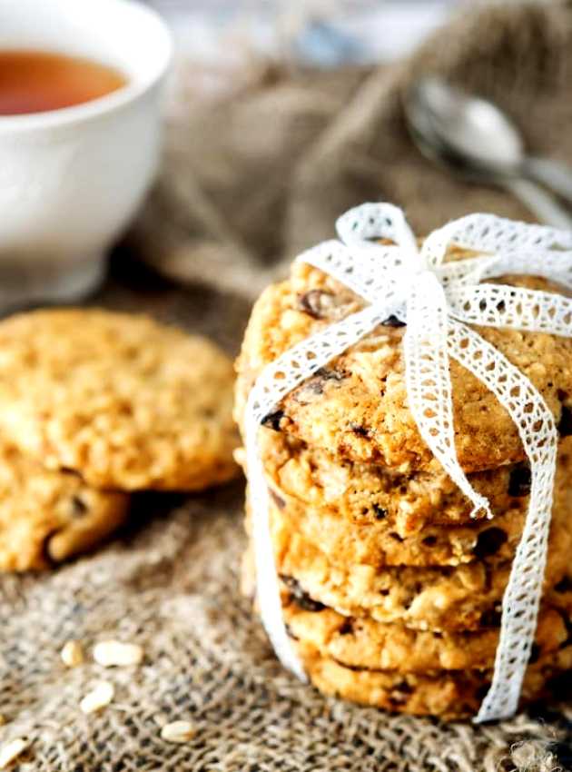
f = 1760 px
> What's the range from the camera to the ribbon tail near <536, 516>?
Around 15.0 inches.
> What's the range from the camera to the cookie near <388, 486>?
Around 14.7 inches.
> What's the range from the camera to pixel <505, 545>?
Around 15.4 inches.
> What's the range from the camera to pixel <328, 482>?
Around 14.8 inches.
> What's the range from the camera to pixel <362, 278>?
Around 15.7 inches.
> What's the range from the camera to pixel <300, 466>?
Around 15.0 inches.
